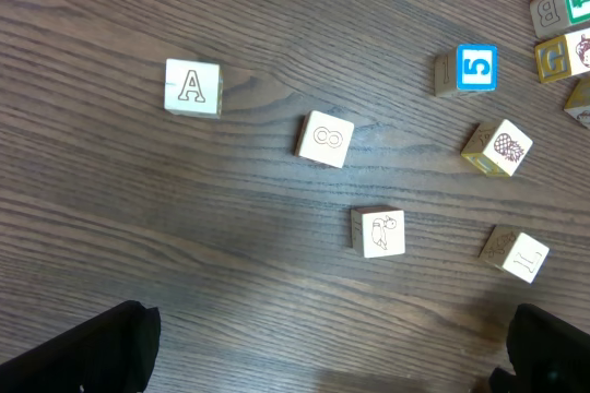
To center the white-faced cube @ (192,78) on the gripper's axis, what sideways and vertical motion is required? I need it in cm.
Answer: 7.6 left; 4.4 up
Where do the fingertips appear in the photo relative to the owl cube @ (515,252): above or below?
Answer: below
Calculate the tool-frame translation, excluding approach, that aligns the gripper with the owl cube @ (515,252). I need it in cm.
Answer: 14.3 right; 7.9 down
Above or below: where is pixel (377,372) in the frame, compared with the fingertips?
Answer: below
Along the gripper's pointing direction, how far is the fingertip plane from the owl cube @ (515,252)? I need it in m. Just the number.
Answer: 0.145
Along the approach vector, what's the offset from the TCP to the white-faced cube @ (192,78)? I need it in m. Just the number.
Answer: 0.147
